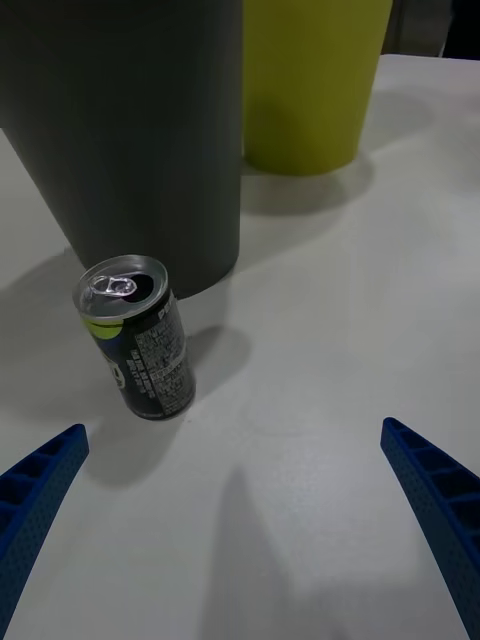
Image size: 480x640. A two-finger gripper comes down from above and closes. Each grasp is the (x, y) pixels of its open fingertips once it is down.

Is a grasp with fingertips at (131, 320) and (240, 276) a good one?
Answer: No

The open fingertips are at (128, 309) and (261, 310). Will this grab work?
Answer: No

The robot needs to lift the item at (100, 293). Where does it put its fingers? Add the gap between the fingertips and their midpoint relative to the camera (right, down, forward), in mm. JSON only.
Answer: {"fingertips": [[73, 345], [193, 301]], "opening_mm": 75, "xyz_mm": [-62, 0, 237]}

